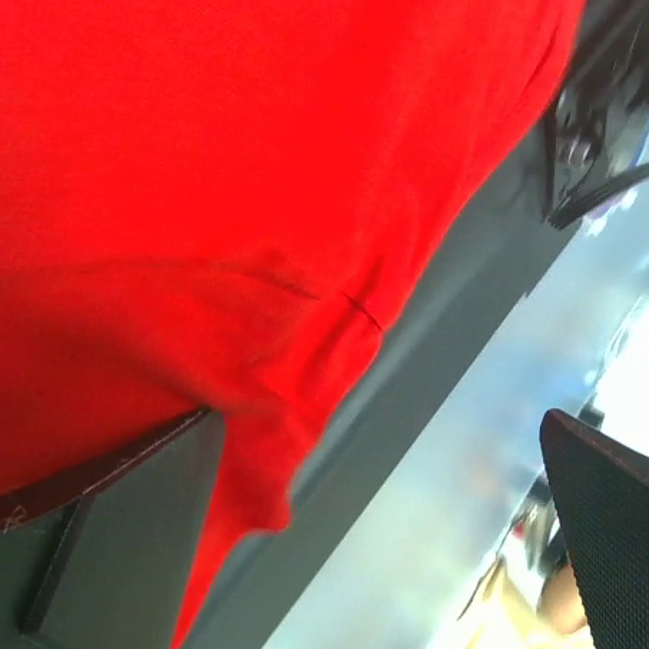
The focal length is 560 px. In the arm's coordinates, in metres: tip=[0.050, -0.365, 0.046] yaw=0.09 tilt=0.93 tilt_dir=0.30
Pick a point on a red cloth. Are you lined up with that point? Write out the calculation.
Red cloth: pixel (196, 199)
Spot straight below the gripper: (325, 387)
Error right in the image ~ -0.022 m
Error up in the image ~ 0.063 m
Image right, in the arm's axes = (cos(yaw), sin(yaw)) = (cos(0.09), sin(0.09)) = (0.996, 0.090)
Image up, in the arm's axes = (-sin(yaw), cos(yaw)) = (-0.090, 0.996)
Move = error right * image right + error up * image up = -0.022 * (0.996, 0.090) + 0.063 * (-0.090, 0.996) = (-0.028, 0.061) m
Goal = tip + move = (0.050, -0.365) + (-0.028, 0.061) = (0.022, -0.304) m
Distance to move = sqrt((-0.028)**2 + 0.061**2) = 0.067 m
Lined up (within 0.02 m)? 0.067 >= 0.02, so no
